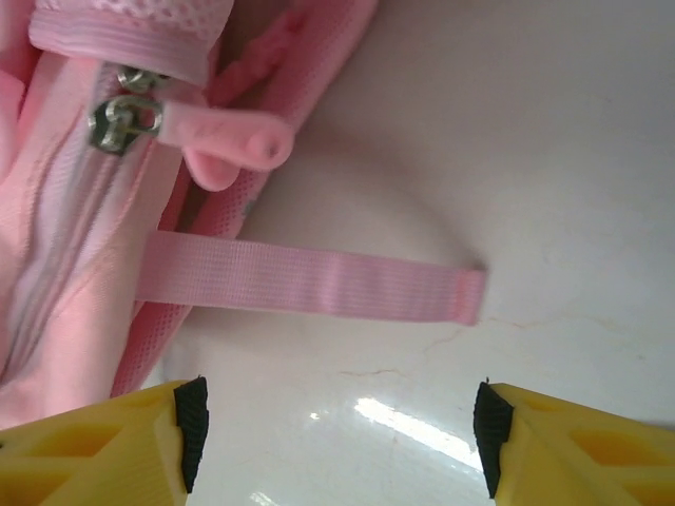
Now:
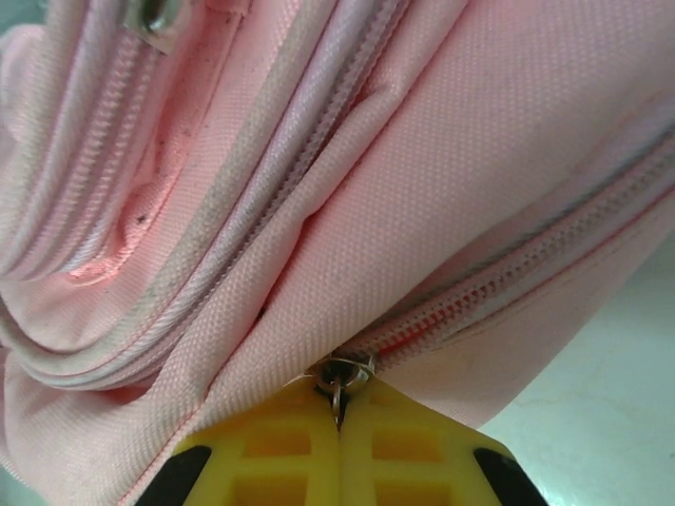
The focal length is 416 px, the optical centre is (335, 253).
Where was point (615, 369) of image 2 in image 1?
[599, 289]
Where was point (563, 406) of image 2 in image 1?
[558, 323]
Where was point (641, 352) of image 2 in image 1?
[620, 274]
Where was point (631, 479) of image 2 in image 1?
[611, 378]
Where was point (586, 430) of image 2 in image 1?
[577, 341]
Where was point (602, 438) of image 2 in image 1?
[589, 346]
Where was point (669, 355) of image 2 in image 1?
[641, 274]
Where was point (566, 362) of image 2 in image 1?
[560, 286]
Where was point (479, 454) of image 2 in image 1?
on the gripper
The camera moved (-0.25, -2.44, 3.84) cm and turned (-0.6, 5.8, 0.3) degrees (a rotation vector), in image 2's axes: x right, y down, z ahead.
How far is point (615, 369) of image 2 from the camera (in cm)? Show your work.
In image 1: (599, 289)
Lens distortion: small
With the camera's turn undone = (599, 289) rotated by (0.6, -5.8, -0.3) degrees = (543, 282)
Disparity in y = 282 - 369 = -87 px
Pixels from centre = 282 - 253 = 29 px
Depth = (focal length * move down - pixels from centre * move ahead) / disparity = (416 * (-2.44) - 29 * 3.84) / (-87) = (-1015.04 - 111.36) / (-87) = -1126.4 / (-87) = 12.9 cm
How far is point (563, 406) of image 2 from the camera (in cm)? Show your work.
In image 1: (558, 323)
Lens distortion: small
With the camera's turn undone = (558, 323) rotated by (0.6, -5.8, -0.3) degrees = (506, 314)
Disparity in y = 314 - 406 = -92 px
Pixels from centre = 314 - 253 = 61 px
Depth = (focal length * move down - pixels from centre * move ahead) / disparity = (416 * (-2.44) - 61 * 3.84) / (-92) = (-1015.04 - 234.24) / (-92) = -1249.28 / (-92) = 13.6 cm
